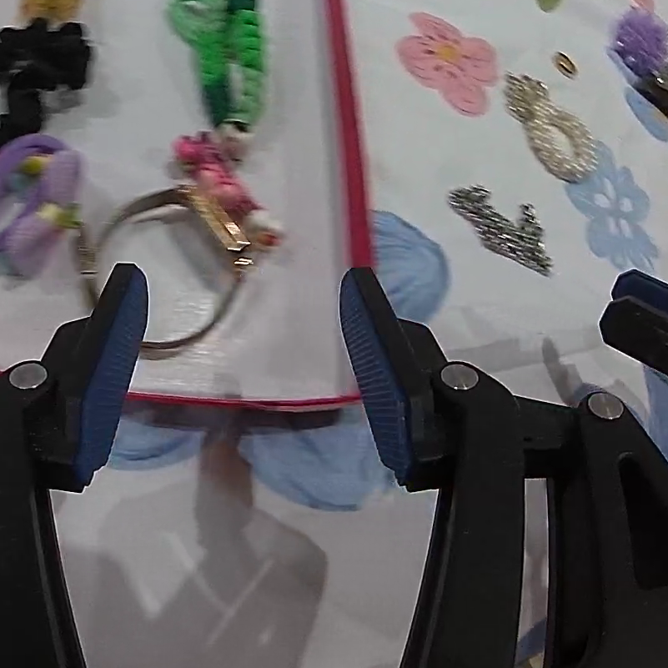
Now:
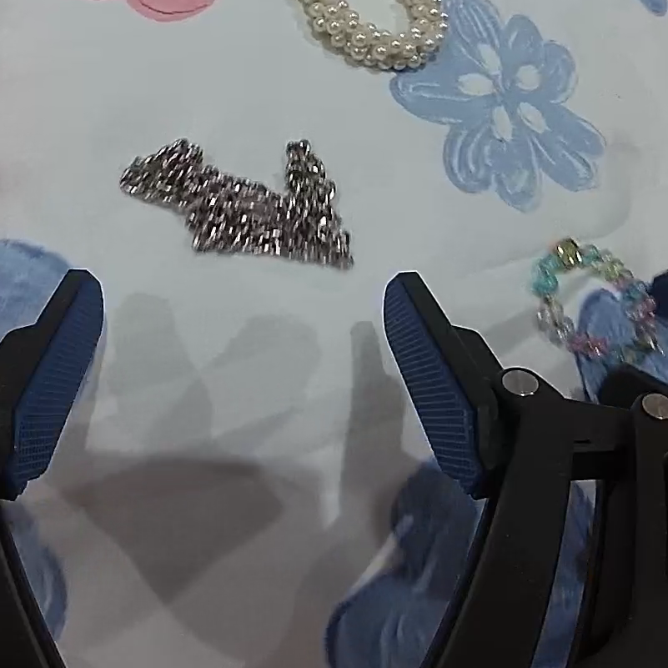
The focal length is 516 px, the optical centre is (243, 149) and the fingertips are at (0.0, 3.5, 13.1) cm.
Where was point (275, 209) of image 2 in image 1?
[518, 236]
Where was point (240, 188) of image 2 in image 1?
[503, 220]
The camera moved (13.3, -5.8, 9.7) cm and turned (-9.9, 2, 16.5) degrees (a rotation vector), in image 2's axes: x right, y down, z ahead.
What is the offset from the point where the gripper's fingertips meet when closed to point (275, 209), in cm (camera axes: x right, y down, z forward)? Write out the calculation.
Same point in image 1: (518, 236)
Lens distortion: too large to triangulate
Estimated depth ≈ 15.9 cm
Right of the camera = (x - centre x) × depth / focal length = (275 - 243) × 15.9 / 516 = 1.0 cm
Down from the camera = (y - centre y) × depth / focal length = (209 - 149) × 15.9 / 516 = 1.8 cm
From the fingertips = (right, down, depth) - fingertips = (1.0, 1.8, 15.9) - (0.0, 3.5, 13.1) = (1.0, -1.7, 2.8) cm
Is that point where the fingertips would close? no
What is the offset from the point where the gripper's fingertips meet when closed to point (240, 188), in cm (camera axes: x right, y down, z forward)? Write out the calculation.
Same point in image 1: (503, 220)
Lens distortion: too large to triangulate
Estimated depth ≈ 16.1 cm
Right of the camera = (x - centre x) × depth / focal length = (240 - 243) × 16.1 / 516 = -0.1 cm
Down from the camera = (y - centre y) × depth / focal length = (188 - 149) × 16.1 / 516 = 1.2 cm
From the fingertips = (right, down, depth) - fingertips = (-0.1, 1.2, 16.1) - (0.0, 3.5, 13.1) = (-0.1, -2.3, 3.0) cm
Is that point where the fingertips would close? no
